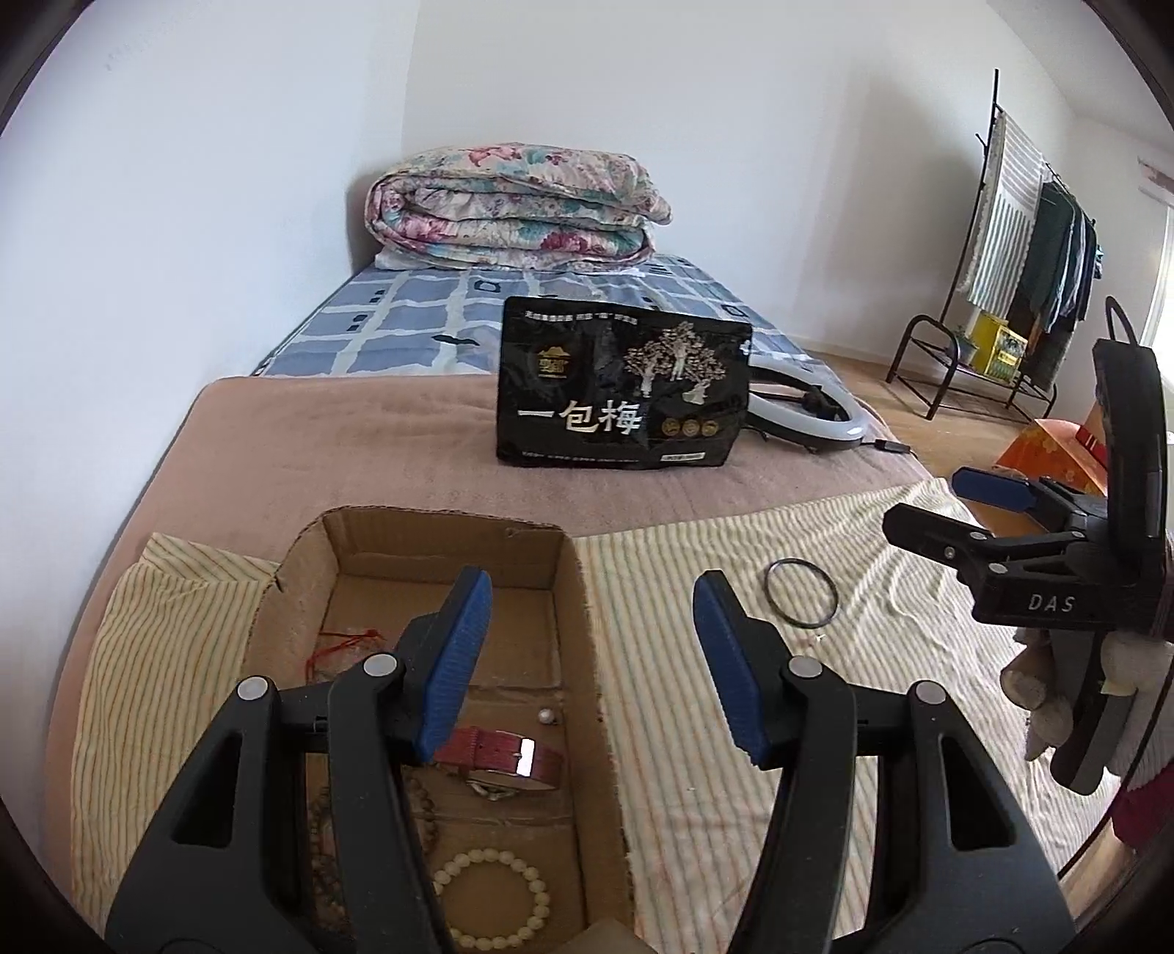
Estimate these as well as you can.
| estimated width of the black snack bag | 5.9 inches. |
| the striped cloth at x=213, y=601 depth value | 9.1 inches. |
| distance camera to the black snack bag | 15.5 inches. |
